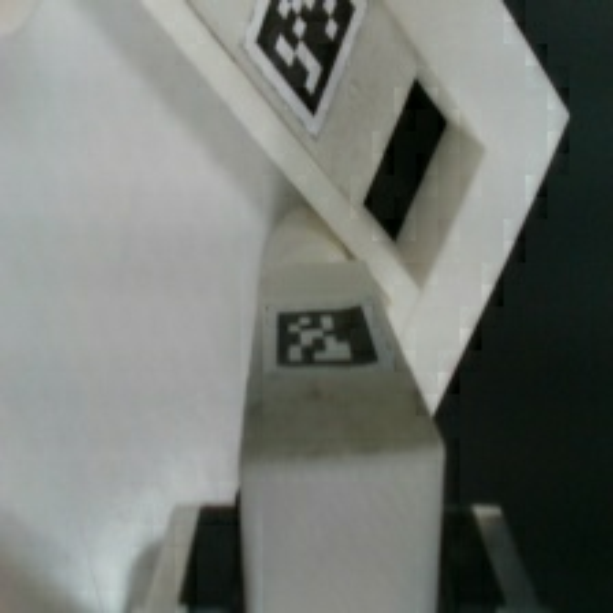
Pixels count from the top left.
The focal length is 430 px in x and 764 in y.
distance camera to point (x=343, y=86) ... 12.4 centimetres
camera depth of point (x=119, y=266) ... 15.2 centimetres
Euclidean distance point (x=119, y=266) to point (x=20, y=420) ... 5.1 centimetres
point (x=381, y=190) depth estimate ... 16.1 centimetres
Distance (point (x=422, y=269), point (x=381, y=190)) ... 2.7 centimetres
